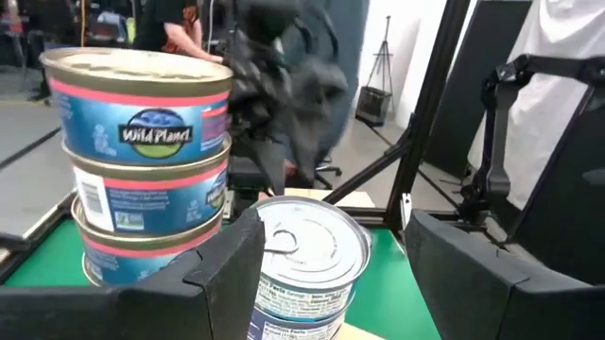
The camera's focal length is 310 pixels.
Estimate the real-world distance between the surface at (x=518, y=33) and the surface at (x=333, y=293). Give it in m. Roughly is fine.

3.1

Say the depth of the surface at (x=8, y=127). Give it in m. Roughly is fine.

2.8

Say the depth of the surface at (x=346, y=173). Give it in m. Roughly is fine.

3.0

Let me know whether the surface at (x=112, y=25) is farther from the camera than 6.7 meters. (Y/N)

N

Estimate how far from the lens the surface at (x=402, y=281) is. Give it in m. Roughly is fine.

0.6

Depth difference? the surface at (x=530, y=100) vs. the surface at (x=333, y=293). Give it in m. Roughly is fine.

2.0

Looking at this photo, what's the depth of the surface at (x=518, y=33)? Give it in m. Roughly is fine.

2.5

